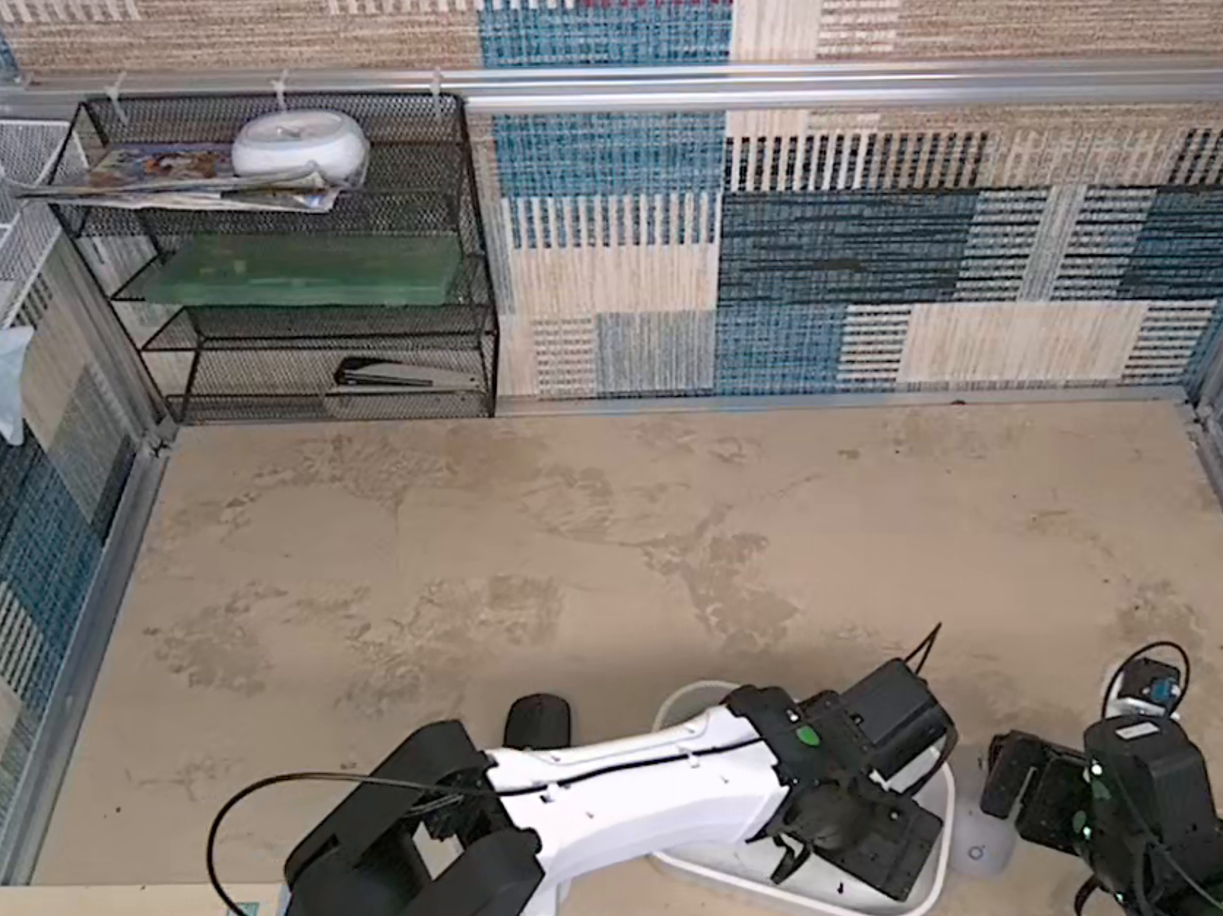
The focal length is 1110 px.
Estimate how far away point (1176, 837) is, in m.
0.642
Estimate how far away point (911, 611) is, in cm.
105.0
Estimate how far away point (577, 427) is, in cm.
122.1
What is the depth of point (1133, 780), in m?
0.655
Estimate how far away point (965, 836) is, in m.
0.887
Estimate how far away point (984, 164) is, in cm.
105.3
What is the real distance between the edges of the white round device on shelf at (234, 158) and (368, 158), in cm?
10.8
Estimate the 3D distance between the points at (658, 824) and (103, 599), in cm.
81.2
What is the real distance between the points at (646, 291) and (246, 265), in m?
0.395
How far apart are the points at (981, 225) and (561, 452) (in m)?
0.489
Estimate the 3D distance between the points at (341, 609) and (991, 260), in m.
0.742
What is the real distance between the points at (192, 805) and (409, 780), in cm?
52.5
